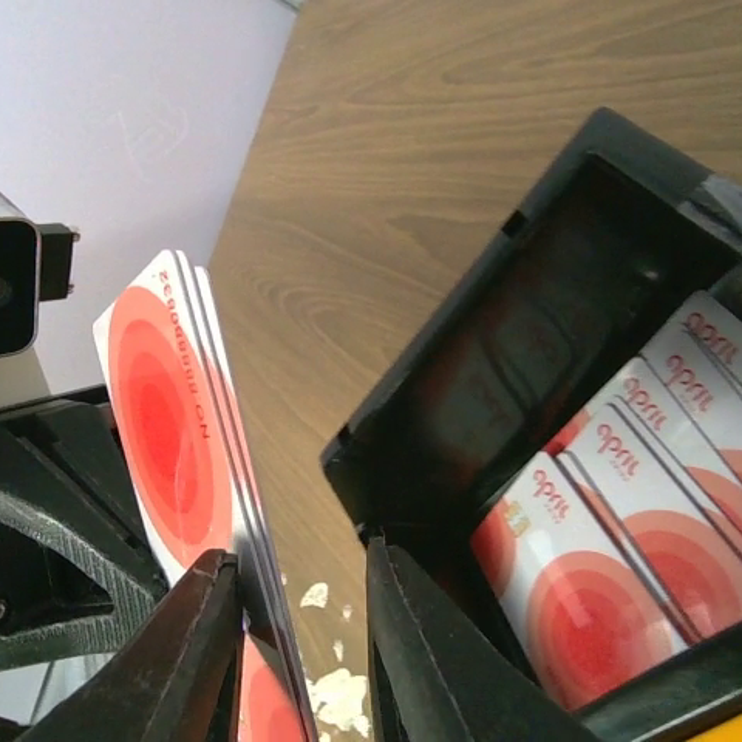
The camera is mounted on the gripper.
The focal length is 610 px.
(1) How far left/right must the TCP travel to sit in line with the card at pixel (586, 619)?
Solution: 9.0 centimeters right
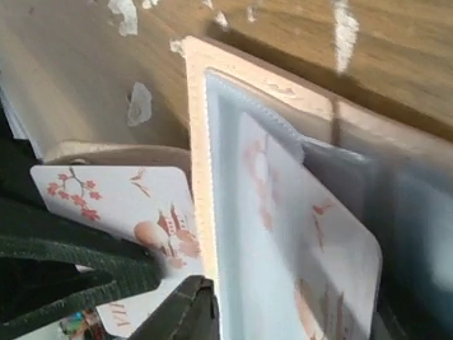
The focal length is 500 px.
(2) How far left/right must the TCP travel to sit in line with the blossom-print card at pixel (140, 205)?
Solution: 4.7 centimeters left
